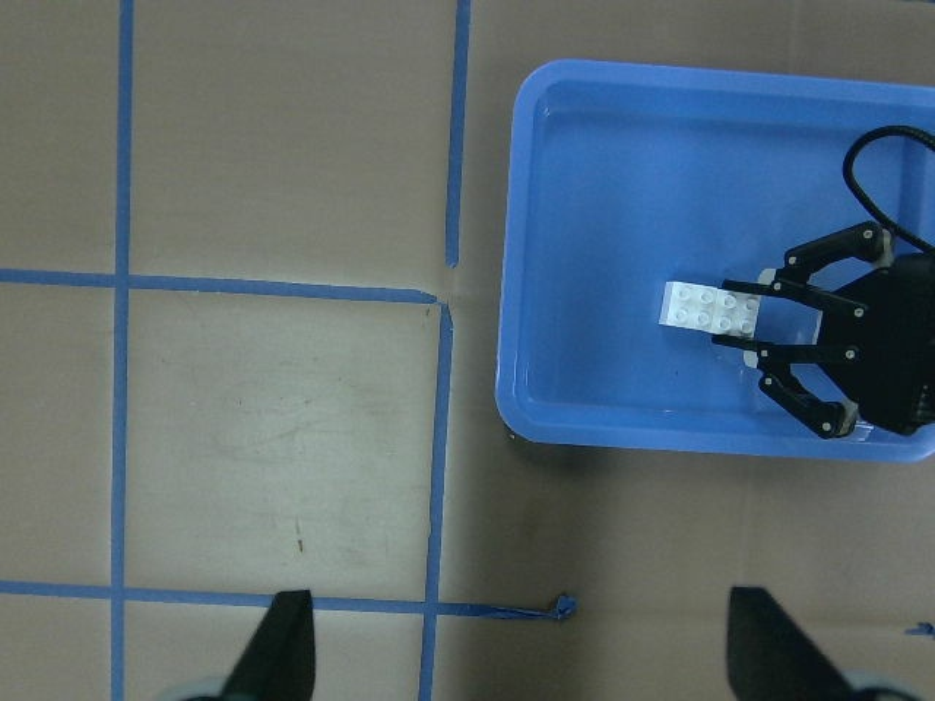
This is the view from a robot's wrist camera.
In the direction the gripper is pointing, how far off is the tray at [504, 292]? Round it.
The tray at [504, 292]: 0.32 metres.
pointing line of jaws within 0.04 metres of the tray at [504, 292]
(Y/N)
N
